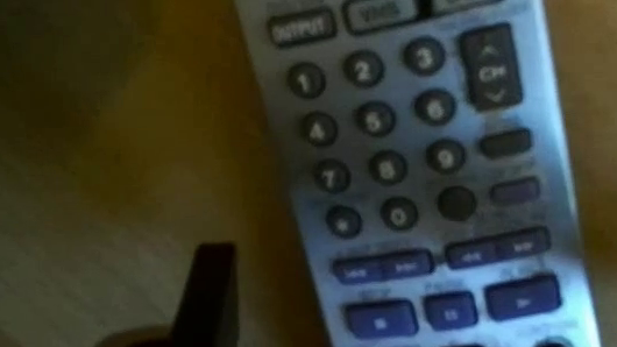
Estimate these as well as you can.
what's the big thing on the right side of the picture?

a remote control

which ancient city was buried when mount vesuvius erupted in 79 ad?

pompeii was buried by that eruption.

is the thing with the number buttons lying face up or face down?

it's lying face up with its buttons showing.

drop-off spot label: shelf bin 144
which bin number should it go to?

it should go to bin 144.

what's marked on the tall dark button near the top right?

ch with up and down arrows

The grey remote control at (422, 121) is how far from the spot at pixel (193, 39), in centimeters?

Around 4.7 cm.

